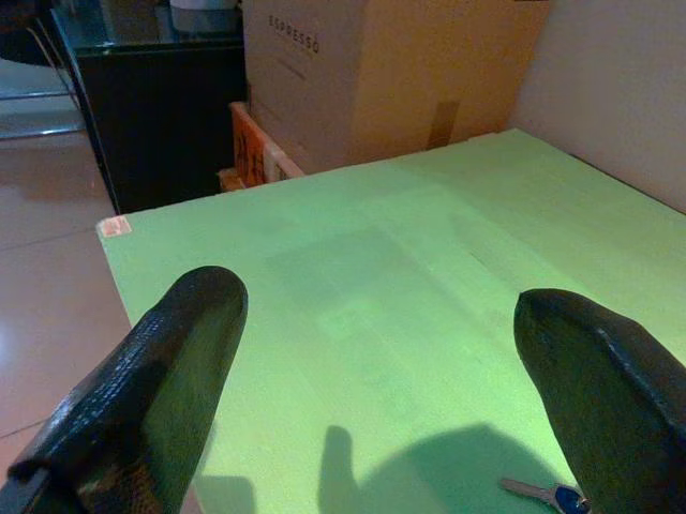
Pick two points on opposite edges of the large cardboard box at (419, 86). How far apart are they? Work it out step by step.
Actual size ≈ 43.9 cm
Edge pixels: (250, 86), (519, 86)
Size in pixels = 519 - 250 = 269 px
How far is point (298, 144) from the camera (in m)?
0.667
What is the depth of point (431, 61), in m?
0.535
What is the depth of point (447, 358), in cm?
31.1
